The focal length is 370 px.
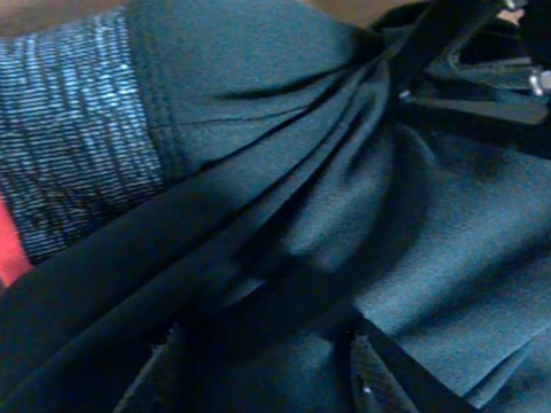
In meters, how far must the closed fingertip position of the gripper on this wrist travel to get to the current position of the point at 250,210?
0.034

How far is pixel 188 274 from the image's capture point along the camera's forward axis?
0.097 m

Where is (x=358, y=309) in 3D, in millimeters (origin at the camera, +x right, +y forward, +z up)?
(23, 104, -28)

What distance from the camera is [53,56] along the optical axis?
93 mm

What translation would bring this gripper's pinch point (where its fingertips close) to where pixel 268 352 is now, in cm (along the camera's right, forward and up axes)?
(0.3, 0.4, -0.5)

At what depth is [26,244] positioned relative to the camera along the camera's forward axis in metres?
0.093

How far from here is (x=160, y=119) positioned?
9.7 cm

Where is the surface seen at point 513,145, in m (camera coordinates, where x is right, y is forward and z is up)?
(0.062, 0.100, 0.016)

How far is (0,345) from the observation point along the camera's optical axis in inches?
3.42

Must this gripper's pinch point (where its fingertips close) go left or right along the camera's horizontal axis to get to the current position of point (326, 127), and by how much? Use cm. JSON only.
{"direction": "right", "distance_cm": 2.1}

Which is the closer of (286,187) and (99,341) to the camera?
(99,341)

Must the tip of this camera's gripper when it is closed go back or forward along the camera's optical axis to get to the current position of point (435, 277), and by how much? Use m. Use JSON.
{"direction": "forward", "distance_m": 0.018}

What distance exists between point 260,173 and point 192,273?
0.033 meters

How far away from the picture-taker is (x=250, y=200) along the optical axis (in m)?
0.105

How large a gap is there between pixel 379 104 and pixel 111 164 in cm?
8.6

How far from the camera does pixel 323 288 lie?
0.345 feet

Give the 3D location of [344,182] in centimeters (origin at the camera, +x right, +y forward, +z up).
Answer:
(2.1, 11.5, 0.7)

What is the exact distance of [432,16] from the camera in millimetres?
109

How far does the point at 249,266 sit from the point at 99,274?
0.039 meters

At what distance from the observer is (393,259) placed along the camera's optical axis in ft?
0.361

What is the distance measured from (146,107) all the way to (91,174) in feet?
0.075

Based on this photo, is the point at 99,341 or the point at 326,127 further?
the point at 326,127

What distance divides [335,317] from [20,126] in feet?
0.312

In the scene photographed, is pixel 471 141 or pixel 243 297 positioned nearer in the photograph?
pixel 243 297
